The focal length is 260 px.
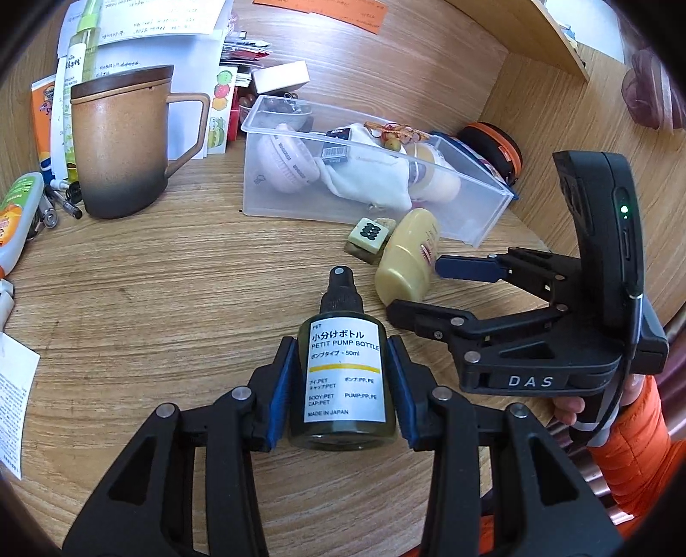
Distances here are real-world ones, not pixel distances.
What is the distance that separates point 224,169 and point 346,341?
0.237 meters

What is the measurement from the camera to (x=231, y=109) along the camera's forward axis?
240mm

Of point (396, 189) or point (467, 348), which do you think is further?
point (396, 189)

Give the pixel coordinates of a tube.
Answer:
(17, 214)

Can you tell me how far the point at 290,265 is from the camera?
0.174 metres

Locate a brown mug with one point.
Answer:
[115, 145]

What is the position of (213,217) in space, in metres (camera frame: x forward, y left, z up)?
(0.185, 0.102, 0.047)

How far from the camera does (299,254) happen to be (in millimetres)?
183

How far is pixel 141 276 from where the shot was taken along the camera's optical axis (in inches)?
5.06

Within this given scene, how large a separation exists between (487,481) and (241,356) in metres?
0.153

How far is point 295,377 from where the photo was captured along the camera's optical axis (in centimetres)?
9.7

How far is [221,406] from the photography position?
67 millimetres

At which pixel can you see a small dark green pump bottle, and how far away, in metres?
(341,372), 0.089 metres

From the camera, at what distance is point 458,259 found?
0.629 feet

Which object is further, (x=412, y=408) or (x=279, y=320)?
(x=279, y=320)

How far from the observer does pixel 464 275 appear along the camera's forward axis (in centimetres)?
19.3

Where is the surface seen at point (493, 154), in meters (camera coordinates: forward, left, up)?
(0.408, -0.290, 0.238)

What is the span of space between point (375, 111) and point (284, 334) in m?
0.444

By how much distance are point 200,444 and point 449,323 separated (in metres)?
0.123

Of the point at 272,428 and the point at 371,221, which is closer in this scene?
the point at 272,428
